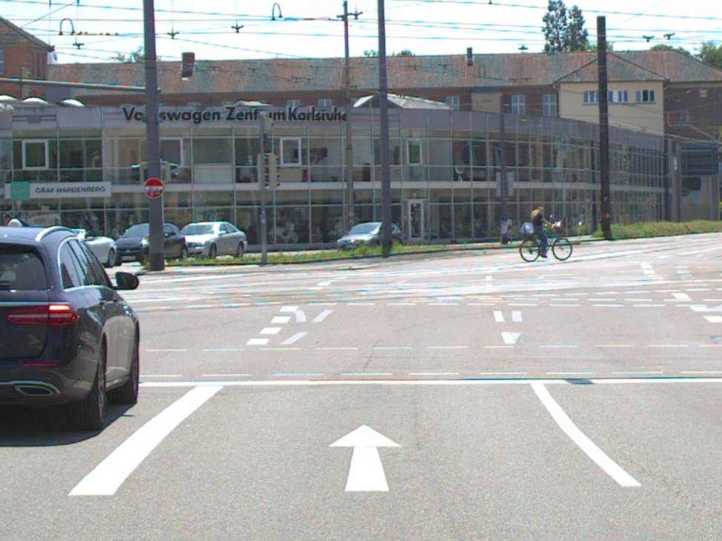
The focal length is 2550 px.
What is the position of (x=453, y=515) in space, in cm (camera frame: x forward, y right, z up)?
(1329, 48, -127)

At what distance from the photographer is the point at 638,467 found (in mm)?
15920

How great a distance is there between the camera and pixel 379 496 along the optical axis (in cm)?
1433

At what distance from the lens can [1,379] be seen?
1764 cm

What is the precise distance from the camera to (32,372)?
57.8 feet

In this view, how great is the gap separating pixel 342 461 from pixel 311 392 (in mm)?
6945

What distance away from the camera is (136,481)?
15.1m

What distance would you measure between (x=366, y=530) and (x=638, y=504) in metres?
1.91

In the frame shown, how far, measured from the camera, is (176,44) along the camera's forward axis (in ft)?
249

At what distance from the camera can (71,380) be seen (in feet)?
58.0

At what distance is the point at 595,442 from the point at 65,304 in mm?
3800

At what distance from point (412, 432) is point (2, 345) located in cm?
304

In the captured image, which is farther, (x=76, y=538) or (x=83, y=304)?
(x=83, y=304)

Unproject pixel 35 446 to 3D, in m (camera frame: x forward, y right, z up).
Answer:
(17.46, -2.21, -1.19)

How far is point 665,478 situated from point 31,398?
4.82 m

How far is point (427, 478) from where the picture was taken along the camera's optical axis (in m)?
15.3

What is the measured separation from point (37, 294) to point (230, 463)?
97.1 inches

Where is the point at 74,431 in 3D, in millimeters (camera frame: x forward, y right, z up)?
(18729, -2088, -1165)

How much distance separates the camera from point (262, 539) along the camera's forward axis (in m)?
12.3
